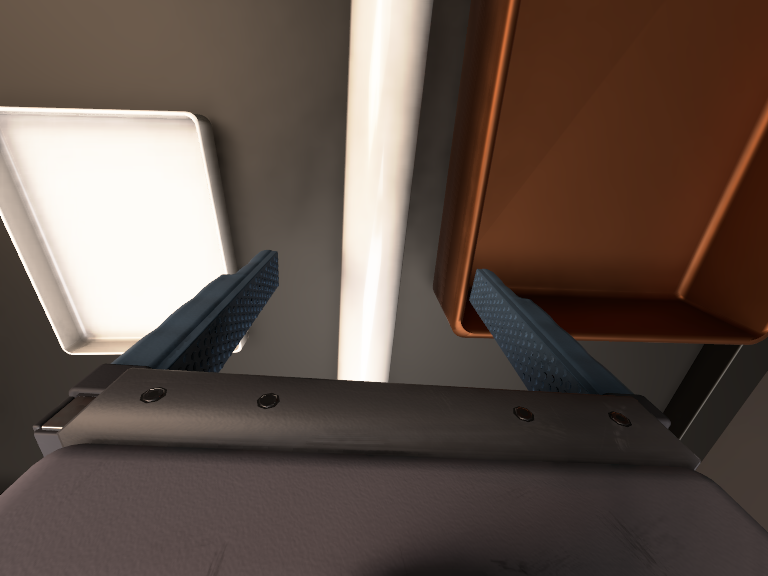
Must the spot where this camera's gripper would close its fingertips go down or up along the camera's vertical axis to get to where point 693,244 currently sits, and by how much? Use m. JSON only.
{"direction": "up", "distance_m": 0.033}

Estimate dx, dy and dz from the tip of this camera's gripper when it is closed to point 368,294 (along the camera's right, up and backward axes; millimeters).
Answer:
(-8, -13, -40)

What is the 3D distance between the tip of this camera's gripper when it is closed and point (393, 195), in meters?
0.060

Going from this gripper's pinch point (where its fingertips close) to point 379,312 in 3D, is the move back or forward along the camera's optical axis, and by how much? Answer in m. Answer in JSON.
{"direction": "forward", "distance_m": 0.048}

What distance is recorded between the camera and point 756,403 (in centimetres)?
70.9

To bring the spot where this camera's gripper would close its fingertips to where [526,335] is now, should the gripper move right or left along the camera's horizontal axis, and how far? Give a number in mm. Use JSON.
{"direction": "right", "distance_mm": 68}

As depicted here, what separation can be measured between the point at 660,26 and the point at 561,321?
223 millimetres

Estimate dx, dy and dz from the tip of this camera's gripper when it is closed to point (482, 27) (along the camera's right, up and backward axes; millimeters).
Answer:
(64, 151, 18)

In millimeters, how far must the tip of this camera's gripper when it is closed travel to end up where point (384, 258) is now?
34

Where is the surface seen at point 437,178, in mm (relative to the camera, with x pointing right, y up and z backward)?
(45, 93, -265)

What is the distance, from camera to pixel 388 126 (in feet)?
0.661

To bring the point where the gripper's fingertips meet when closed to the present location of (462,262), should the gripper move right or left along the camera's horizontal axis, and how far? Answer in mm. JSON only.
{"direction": "right", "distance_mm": 57}

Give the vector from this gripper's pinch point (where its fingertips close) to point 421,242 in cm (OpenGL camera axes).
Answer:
(3.8, 3.4, -7.9)

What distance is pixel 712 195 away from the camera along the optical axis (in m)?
0.275

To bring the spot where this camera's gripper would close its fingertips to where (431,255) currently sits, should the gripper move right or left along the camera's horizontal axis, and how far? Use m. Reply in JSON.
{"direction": "right", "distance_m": 0.048}

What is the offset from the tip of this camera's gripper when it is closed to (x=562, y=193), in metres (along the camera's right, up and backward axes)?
(0.156, 0.073, -0.059)

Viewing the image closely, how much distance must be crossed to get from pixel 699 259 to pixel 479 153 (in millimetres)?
270

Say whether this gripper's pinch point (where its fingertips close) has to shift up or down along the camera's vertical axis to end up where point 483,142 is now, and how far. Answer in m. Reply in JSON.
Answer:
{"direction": "up", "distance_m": 0.078}

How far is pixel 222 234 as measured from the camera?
0.255 meters

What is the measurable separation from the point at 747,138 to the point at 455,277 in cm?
27.4
